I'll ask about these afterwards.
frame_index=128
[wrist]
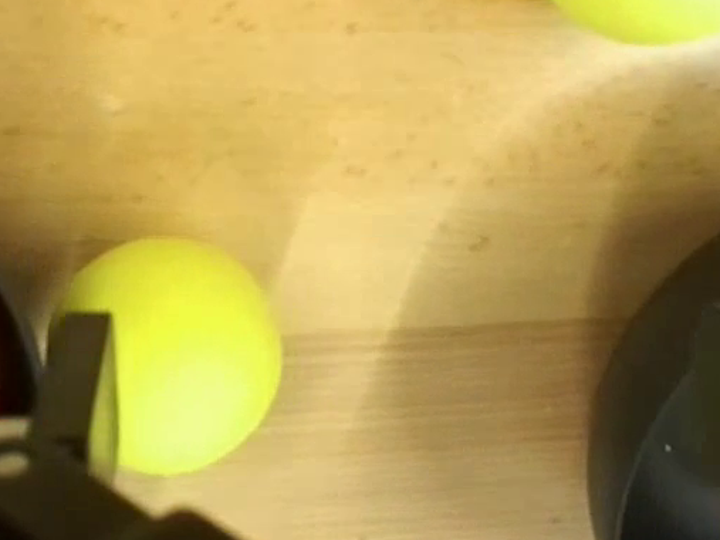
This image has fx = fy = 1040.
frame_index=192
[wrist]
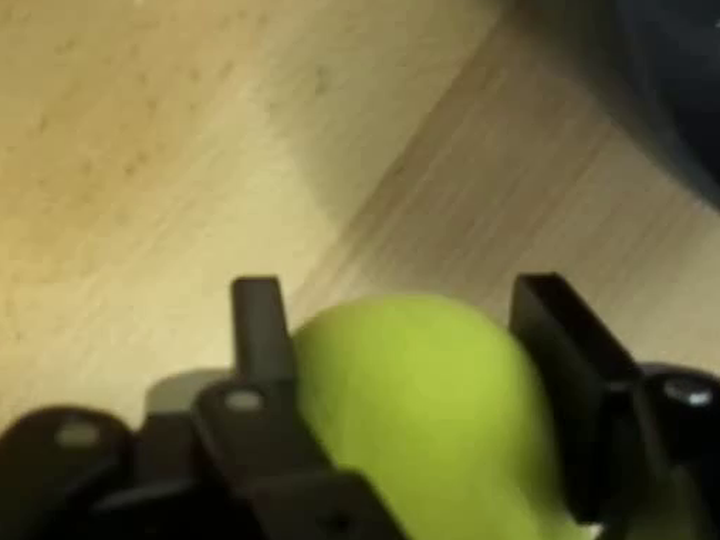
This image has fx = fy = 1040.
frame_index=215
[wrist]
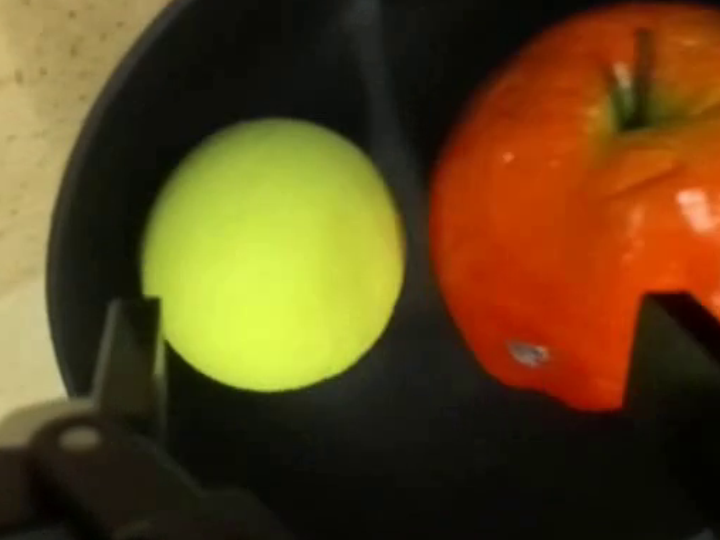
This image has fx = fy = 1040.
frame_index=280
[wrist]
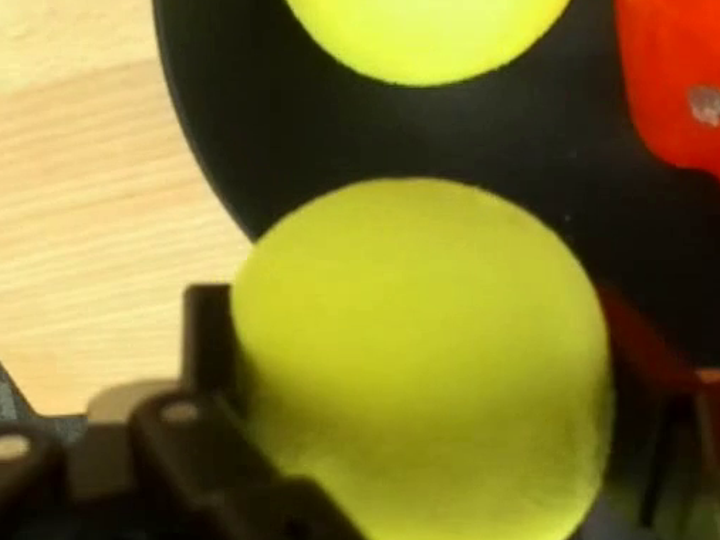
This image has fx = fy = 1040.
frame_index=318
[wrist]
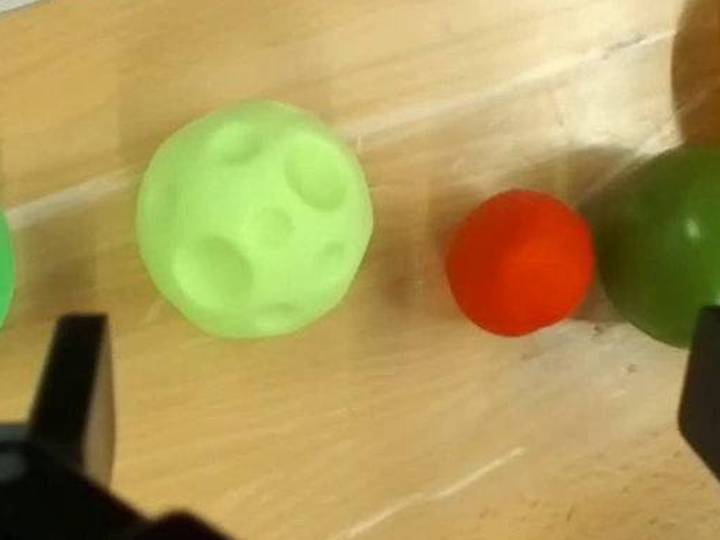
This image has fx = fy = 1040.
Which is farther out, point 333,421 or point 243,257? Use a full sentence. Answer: Looking at point 333,421 and point 243,257, the one further back is point 333,421.
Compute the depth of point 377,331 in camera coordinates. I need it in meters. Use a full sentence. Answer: Relative to the camera, point 377,331 sits at a depth of 0.339m.
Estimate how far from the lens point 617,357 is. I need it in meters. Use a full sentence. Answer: From the lens, point 617,357 is about 0.369m away.
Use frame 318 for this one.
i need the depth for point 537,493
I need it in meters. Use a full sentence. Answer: Point 537,493 has a depth from the camera of 0.364m.
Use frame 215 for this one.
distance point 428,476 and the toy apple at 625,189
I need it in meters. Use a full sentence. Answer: Going straight from point 428,476 to the toy apple at 625,189 covers 0.116m.
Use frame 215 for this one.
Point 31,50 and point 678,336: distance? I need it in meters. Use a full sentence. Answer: Taking depth into account, point 31,50 and point 678,336 are 0.158m apart.
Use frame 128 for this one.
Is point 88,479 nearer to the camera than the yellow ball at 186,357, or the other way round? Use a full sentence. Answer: Between the yellow ball at 186,357 and point 88,479, the one that comes first in depth is point 88,479.
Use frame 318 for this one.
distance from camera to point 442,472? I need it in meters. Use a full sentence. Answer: The depth of point 442,472 is 0.352m.
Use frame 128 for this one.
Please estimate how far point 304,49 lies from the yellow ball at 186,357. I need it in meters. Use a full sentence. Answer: The distance separating point 304,49 and the yellow ball at 186,357 is roughly 0.087m.
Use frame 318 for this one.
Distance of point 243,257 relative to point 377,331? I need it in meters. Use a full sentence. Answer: In the real scene, point 377,331 and point 243,257 are separated by 0.091m, point to point.
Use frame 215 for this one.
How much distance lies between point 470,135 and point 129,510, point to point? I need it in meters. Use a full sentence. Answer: The straight-line distance between point 470,135 and point 129,510 is 0.125m.
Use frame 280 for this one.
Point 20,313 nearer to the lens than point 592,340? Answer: No.
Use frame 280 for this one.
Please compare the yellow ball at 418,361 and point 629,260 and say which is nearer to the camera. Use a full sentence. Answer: Of the yellow ball at 418,361 and point 629,260, nearest the camera position is the yellow ball at 418,361.
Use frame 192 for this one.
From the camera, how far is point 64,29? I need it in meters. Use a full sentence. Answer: The range from the camera to point 64,29 is 0.202m.
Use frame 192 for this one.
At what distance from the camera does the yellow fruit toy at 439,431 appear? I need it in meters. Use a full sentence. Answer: The camera depth at the yellow fruit toy at 439,431 is 0.135m.
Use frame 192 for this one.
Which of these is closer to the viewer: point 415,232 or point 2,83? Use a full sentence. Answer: When point 415,232 and point 2,83 are compared by distance to the camera, the closer is point 2,83.
